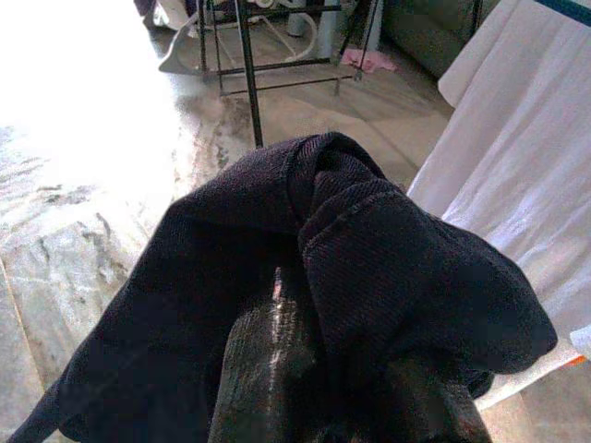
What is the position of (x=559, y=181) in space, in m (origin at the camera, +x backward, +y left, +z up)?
(-0.479, -0.335, 0.050)

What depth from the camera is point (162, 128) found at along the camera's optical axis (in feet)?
4.055

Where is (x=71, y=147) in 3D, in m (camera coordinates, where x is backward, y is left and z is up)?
(-1.135, 0.688, 0.223)

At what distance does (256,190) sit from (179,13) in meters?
1.509

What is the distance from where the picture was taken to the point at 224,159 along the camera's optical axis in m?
1.167

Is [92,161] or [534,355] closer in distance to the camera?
[534,355]

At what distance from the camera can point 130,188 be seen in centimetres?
104.9

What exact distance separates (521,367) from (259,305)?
2.17 inches

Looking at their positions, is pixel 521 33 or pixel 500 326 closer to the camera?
pixel 500 326

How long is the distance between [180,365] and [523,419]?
2.884 feet

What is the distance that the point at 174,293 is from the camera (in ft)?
0.316

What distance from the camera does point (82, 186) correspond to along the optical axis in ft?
3.403

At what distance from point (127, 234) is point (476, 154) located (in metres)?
0.809

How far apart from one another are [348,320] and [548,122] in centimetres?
54.1

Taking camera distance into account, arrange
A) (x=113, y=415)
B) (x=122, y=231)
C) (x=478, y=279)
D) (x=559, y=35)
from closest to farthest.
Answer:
(x=478, y=279)
(x=113, y=415)
(x=559, y=35)
(x=122, y=231)

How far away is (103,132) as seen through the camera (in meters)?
1.194

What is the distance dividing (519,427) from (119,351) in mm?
880

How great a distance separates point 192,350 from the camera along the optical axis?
106mm

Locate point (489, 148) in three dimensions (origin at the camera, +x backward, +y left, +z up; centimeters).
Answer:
(-58.1, -29.7, 11.3)

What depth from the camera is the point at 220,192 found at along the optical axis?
8.1cm

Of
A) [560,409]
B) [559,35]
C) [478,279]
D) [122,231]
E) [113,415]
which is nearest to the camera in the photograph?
[478,279]

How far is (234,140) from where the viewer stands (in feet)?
4.018

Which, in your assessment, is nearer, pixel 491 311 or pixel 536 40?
pixel 491 311
